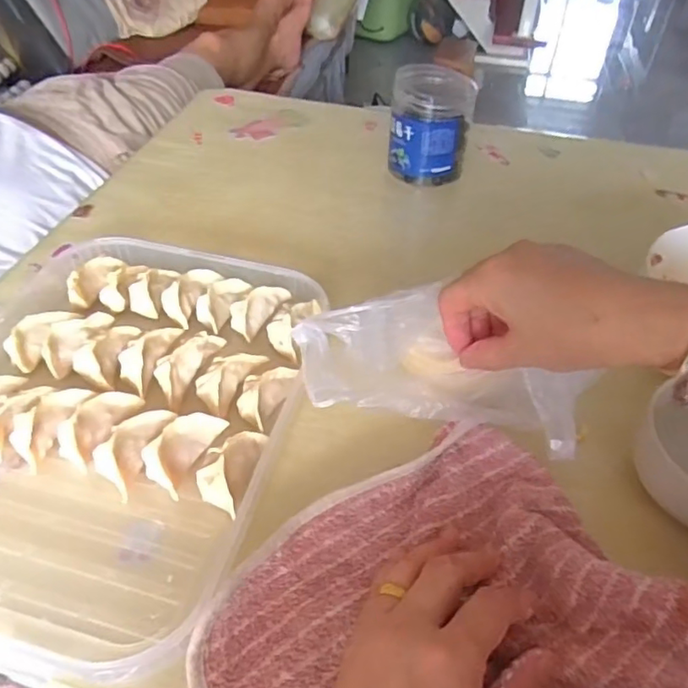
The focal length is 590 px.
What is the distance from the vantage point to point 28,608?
0.31 meters

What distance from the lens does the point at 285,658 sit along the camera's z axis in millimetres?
291

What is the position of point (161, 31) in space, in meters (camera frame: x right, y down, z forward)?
(-0.569, -0.976, 1.841)

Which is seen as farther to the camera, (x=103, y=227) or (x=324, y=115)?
(x=324, y=115)

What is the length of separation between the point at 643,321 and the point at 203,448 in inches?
10.27

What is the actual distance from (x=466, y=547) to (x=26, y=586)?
0.796ft

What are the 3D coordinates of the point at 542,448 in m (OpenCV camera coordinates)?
(0.125, 0.066, 0.370)

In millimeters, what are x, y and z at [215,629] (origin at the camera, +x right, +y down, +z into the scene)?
(-64, 142, 293)

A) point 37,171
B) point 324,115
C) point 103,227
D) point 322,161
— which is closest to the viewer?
point 103,227

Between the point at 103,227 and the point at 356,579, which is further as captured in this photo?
the point at 103,227

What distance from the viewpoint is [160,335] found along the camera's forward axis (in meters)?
0.43

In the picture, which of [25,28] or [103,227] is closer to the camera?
[103,227]

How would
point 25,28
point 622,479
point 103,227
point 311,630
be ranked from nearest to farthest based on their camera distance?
1. point 311,630
2. point 622,479
3. point 103,227
4. point 25,28

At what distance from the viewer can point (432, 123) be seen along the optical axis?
59.1cm

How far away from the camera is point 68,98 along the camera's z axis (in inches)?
40.56

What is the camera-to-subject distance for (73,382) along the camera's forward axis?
414mm

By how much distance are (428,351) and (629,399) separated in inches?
5.19

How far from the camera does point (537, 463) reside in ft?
1.20

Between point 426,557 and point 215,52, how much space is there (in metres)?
1.22

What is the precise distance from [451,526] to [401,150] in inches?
16.51

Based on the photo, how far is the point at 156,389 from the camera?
0.41 m

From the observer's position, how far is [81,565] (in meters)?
0.32

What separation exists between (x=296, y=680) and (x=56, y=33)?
1739mm
